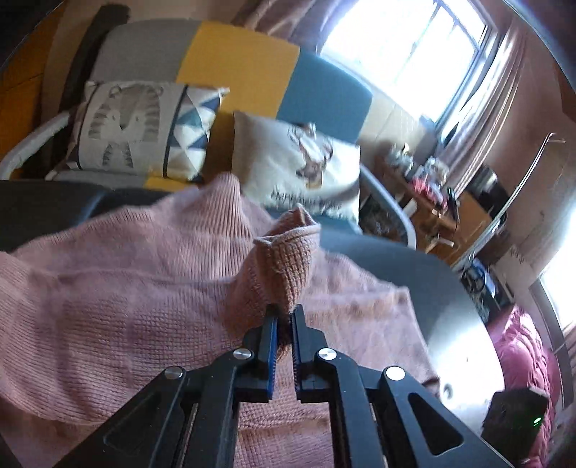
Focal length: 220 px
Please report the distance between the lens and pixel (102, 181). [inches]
It's about 18.4in away.
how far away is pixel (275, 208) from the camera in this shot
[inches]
Pixel (275, 208) sits about 27.3in away.
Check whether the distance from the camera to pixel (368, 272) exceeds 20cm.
Yes
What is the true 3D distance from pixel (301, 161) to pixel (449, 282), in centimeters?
Looks like 57.2cm.
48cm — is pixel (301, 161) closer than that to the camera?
No
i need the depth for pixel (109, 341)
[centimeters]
Its depth is about 11.8cm.
